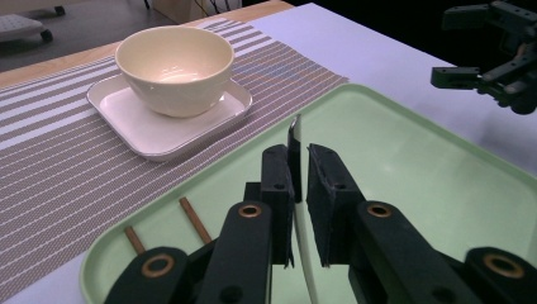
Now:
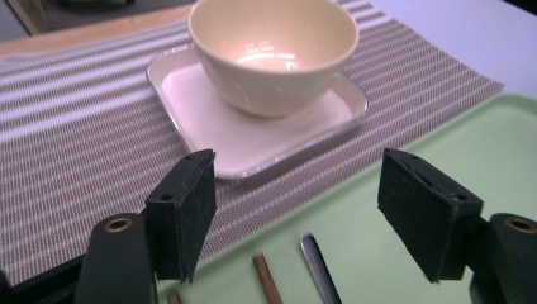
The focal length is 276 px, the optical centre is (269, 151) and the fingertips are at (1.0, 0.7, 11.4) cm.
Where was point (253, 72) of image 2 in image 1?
[169, 85]
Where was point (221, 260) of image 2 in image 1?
[157, 203]
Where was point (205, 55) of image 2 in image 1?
[132, 80]
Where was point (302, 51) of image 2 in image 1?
[201, 68]
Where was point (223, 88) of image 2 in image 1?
[149, 101]
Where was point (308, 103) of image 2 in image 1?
[211, 103]
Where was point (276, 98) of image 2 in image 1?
[188, 102]
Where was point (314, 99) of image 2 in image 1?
[216, 100]
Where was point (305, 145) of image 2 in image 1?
[211, 129]
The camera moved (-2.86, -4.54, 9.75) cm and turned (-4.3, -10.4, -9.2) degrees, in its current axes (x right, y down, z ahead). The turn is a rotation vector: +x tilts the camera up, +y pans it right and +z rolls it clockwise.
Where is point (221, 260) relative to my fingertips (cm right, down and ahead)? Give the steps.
In image 1: (157, 203)
Lens distortion: small
Corrected for the turn = (157, 203) rotated by (4.3, 10.4, 9.2) degrees = (208, 166)
Shift in y = 166 − 260 = -94 px
Pixels from centre = 166 − 151 = 15 px
Depth = (focal length × move down − pixels from centre × move ahead) / shift = (276 × (-4.54) − 15 × 9.75) / (-94) = (-1253.04 − 146.25) / (-94) = -1399.29 / (-94) = 14.9 cm
Right of the camera = (x − centre x) × depth / focal length = (221 − 269) × 14.9 / 276 = -2.6 cm
Down from the camera = (y − centre y) × depth / focal length = (260 − 151) × 14.9 / 276 = 5.9 cm
Offset = (right, down, depth) − fingertips = (-2.6, 5.9, 14.9) − (1.0, 0.7, 11.4) = (-3.6, 5.2, 3.5) cm
Between the fingers? no
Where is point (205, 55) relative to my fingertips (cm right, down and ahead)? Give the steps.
In image 1: (132, 80)
Lens distortion: small
Corrected for the turn = (132, 80) rotated by (4.3, 10.4, 9.2) degrees = (201, 47)
Shift in y = 47 − 55 = -8 px, too small to triangulate
Estimated depth ≈ 17.1 cm
Right of the camera = (x − centre x) × depth / focal length = (205 − 269) × 17.1 / 276 = -4.0 cm
Down from the camera = (y − centre y) × depth / focal length = (55 − 151) × 17.1 / 276 = -5.9 cm
Offset = (right, down, depth) − fingertips = (-4.0, -5.9, 17.1) − (1.0, 0.7, 11.4) = (-5.0, -6.6, 5.7) cm
Between the fingers? no
